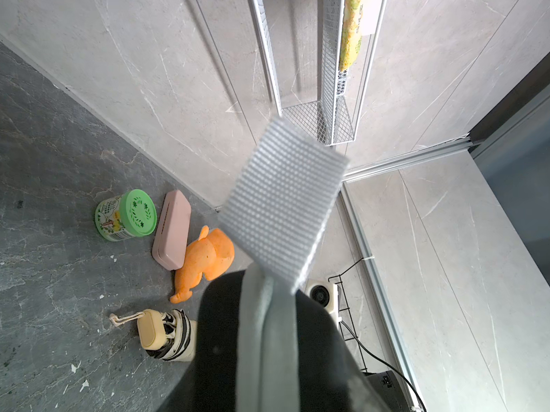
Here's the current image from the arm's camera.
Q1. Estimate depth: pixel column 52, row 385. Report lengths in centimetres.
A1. 23.8 cm

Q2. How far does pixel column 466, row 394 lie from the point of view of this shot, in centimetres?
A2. 63.2 cm

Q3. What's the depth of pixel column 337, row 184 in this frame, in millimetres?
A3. 68 mm

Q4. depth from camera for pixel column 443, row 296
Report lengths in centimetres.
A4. 70.9 cm

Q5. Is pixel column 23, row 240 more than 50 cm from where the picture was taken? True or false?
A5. False

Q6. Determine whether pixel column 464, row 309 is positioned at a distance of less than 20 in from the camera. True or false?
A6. False

